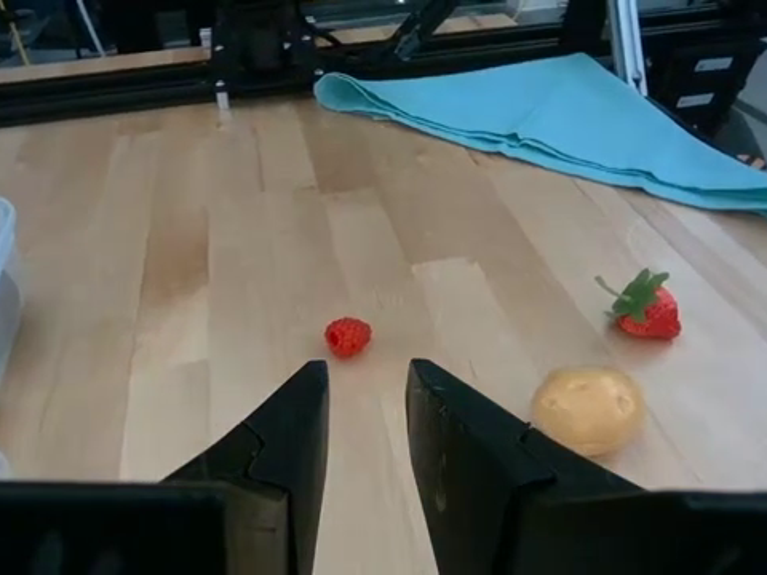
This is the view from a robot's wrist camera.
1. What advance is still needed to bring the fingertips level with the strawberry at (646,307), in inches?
6.9 in.
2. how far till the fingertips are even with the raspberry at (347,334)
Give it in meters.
0.177 m.
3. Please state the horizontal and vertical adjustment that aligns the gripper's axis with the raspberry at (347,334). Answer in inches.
0.1 in right; 2.7 in down.
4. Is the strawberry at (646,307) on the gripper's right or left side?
Right.
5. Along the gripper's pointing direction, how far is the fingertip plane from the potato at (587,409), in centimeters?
11.0 cm.
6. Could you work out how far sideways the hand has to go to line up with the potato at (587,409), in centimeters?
11.2 cm right.
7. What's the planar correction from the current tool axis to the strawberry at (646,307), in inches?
6.8 in right; 2.0 in down.
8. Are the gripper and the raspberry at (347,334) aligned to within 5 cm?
No.
